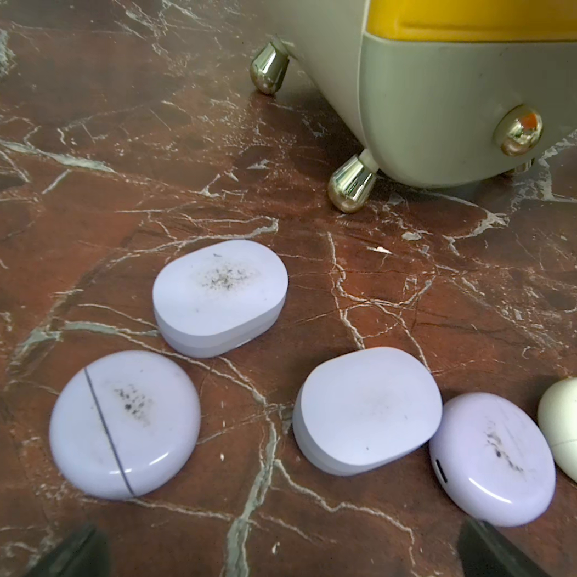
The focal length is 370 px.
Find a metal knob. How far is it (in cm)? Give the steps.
Position in the image: (519, 131)
Opposite edges: (504, 116), (534, 146)
Apparent span = sqrt((534 - 504)^2 + (146 - 116)^2) = 42 px
True span: about 2.3 cm
Depth = focal length * true span / apparent span = 370 * 2.3 / 42 = 20.3 cm
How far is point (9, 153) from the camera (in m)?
0.205
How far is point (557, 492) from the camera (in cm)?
16.3
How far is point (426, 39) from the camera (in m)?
0.140
